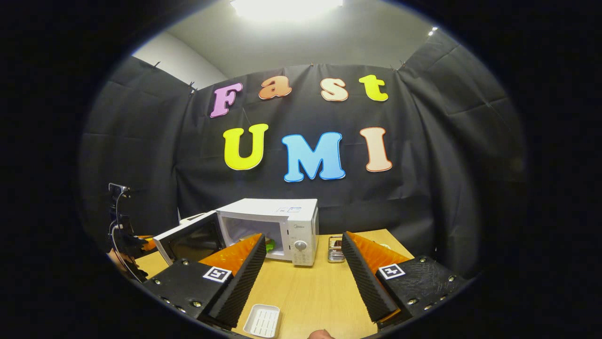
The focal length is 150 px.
Q: Are the camera and pixel (287, 216) separated by more than 30 cm?
A: Yes
Q: Say the depth of pixel (400, 145). Tell me briefly.
A: Looks like 78 cm.
Q: What's the depth of pixel (198, 133) in this frame? Answer in a sentence.
A: The camera is 90 cm from pixel (198, 133).
Q: what's the real distance pixel (287, 216) to pixel (279, 151)
Tell me briefly.
A: 50 cm or so.
